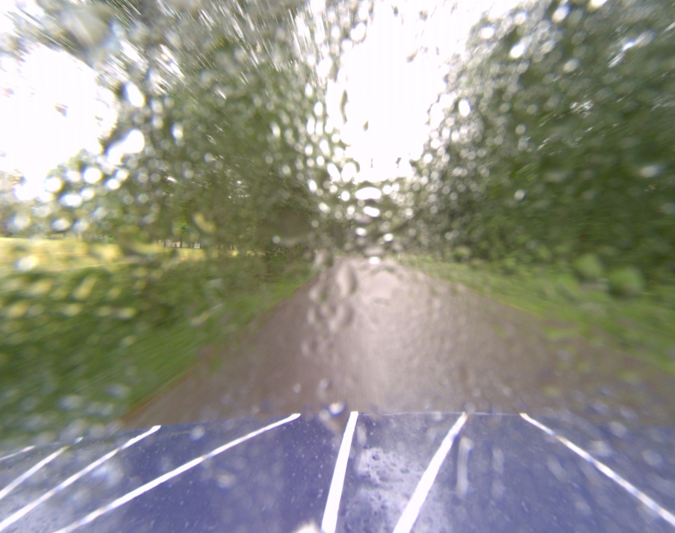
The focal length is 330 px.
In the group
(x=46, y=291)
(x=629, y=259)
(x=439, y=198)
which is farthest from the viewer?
(x=439, y=198)

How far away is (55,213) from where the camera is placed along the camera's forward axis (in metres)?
60.8

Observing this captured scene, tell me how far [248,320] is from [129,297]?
2654mm

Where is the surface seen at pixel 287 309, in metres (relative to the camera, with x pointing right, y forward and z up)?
(-1.32, 9.17, -1.15)

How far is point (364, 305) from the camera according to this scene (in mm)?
9055

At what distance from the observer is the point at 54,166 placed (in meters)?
63.9

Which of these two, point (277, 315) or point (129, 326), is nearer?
point (129, 326)

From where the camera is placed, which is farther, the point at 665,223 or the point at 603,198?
the point at 603,198

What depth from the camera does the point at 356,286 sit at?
13.4 m

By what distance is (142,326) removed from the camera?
6667mm

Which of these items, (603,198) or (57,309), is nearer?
(57,309)

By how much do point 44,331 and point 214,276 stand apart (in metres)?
6.69

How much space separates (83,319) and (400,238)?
163 ft

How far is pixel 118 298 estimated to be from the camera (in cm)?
779

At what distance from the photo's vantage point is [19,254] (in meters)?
18.8

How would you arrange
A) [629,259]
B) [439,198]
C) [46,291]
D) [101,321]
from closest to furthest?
1. [101,321]
2. [46,291]
3. [629,259]
4. [439,198]

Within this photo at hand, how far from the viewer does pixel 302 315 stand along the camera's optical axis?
26.8ft

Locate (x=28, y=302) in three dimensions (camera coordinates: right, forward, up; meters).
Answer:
(-5.27, 6.05, -0.61)

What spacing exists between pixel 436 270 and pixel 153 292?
40.9 ft

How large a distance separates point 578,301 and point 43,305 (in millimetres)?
10958

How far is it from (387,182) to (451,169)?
3371 centimetres

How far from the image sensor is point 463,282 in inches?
477

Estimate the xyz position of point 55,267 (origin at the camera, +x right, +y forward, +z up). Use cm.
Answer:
(-1143, 1421, -2)
